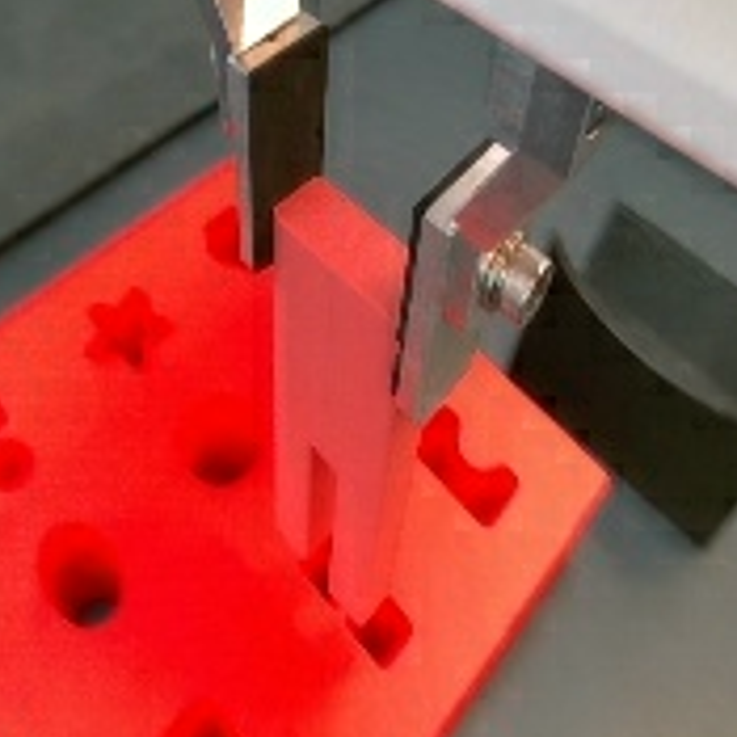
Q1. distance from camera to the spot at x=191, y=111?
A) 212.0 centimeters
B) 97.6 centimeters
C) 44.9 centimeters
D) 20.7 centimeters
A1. C

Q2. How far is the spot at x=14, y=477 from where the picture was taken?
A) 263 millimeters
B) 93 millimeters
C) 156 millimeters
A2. A

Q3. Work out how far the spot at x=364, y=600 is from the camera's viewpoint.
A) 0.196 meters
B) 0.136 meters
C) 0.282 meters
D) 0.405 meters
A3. A

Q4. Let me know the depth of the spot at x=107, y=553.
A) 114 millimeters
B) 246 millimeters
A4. B

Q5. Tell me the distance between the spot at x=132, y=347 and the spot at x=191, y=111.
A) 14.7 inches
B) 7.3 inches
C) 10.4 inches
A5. B

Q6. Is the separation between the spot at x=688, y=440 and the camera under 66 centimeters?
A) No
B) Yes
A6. B

